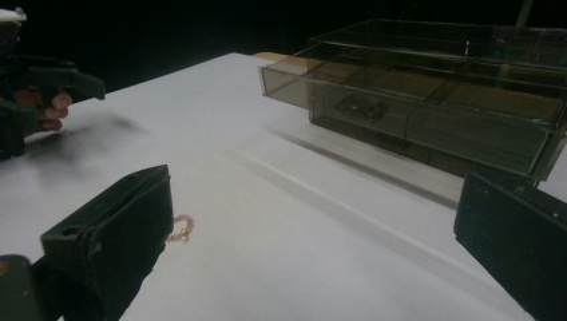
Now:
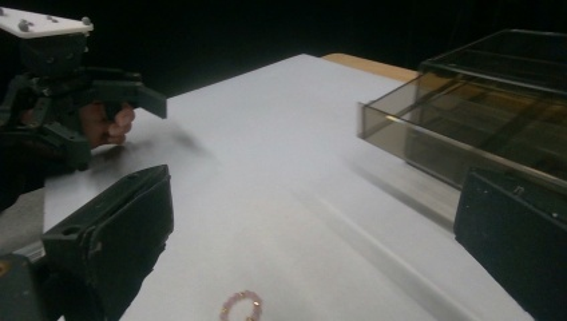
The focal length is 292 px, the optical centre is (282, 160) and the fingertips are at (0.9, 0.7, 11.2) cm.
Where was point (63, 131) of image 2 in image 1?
[9, 104]
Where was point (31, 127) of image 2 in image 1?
out of view
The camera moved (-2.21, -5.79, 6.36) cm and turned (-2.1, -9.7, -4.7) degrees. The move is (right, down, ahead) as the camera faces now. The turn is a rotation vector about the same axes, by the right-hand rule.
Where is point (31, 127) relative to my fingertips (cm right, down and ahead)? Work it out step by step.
In image 1: out of view, so can't triangulate
Estimated depth ≈ 23.0 cm
Right of the camera ≈ -20.1 cm
Down from the camera ≈ -2.6 cm
Offset = (right, down, depth) - fingertips = (-20.1, -2.6, 23.0) - (0.9, 0.7, 11.2) = (-21.0, -3.3, 11.8) cm
Between the fingers? no
